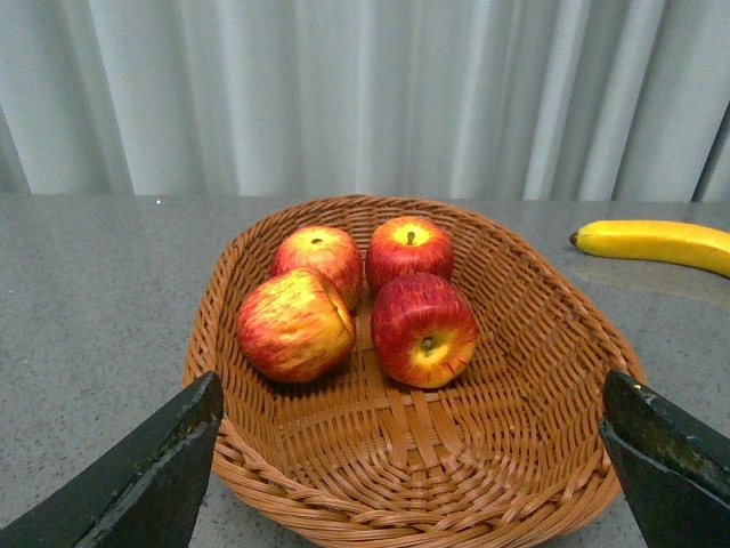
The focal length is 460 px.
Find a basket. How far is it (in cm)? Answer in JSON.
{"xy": [455, 458], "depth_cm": 24.7}
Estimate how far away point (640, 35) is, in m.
0.54
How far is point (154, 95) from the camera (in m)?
0.58
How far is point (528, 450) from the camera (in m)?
0.25
